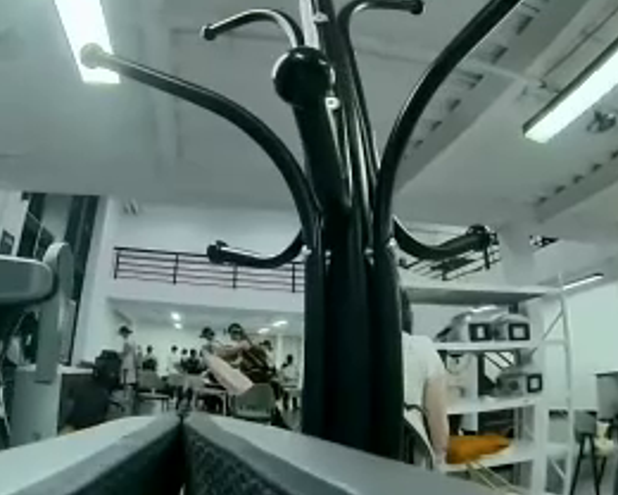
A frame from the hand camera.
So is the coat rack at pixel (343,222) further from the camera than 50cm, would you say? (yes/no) No
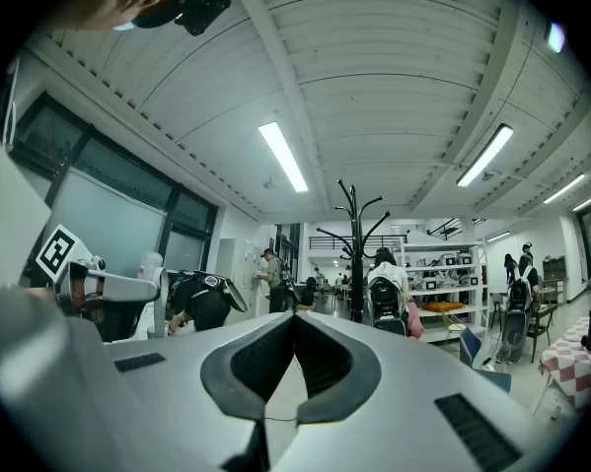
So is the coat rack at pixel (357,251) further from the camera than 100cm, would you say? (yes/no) No
